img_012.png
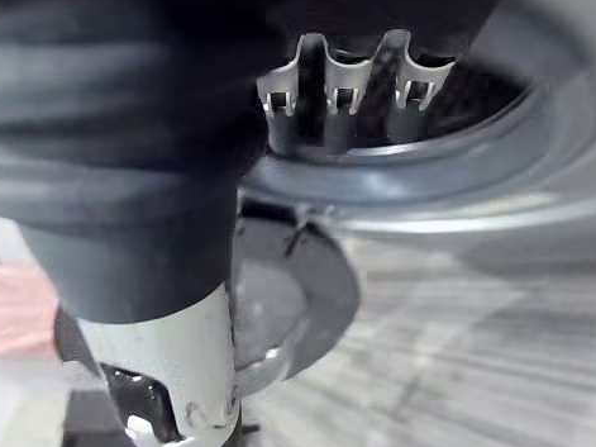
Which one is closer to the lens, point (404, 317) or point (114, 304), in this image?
point (114, 304)
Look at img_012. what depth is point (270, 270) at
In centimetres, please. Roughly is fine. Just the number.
42
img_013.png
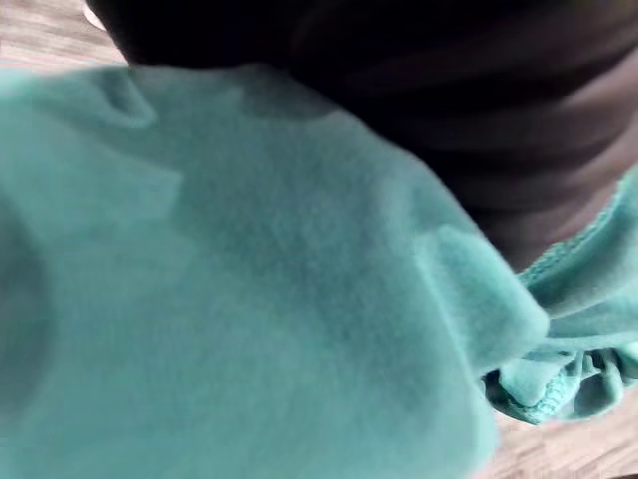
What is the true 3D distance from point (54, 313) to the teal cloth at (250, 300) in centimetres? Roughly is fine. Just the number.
3
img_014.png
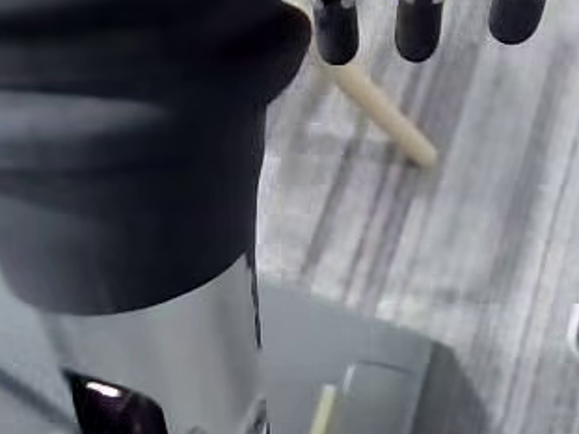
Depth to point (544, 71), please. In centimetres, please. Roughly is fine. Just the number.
50
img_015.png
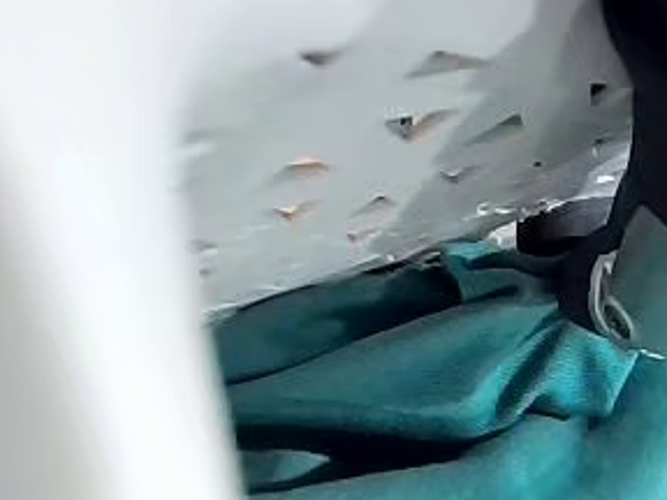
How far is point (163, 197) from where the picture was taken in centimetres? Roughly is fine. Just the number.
7
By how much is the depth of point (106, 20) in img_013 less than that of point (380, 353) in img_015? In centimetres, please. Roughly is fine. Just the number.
6
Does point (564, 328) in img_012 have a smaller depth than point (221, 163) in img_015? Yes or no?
no
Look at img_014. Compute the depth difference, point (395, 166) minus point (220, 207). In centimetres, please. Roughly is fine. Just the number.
52
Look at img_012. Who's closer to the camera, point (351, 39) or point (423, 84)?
point (351, 39)
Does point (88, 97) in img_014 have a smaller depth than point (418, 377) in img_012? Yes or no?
yes
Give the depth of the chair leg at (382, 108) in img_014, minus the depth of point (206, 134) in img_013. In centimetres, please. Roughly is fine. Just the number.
45
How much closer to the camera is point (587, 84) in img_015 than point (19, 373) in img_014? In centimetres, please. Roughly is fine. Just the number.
14
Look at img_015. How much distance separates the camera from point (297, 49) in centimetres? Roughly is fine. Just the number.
7
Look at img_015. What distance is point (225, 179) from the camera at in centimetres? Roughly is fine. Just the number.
8
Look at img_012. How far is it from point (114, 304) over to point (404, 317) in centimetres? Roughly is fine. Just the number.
81
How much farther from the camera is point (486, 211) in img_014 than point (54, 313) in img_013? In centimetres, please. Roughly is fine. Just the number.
44
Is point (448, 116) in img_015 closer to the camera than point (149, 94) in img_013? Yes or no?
no
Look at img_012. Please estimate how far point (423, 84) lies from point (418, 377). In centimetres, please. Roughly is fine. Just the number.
74
